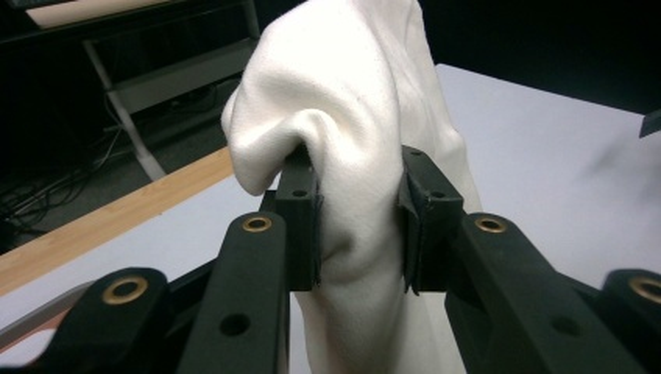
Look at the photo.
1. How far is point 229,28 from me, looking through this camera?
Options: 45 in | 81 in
81 in
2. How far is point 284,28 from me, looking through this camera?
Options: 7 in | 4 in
4 in
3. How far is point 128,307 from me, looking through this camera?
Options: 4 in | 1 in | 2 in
2 in
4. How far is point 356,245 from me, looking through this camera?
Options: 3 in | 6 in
3 in
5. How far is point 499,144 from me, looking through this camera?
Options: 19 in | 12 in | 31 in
19 in
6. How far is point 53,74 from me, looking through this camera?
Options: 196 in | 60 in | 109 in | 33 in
60 in
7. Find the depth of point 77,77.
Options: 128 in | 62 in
62 in
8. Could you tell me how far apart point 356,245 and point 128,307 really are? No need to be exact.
2 in.
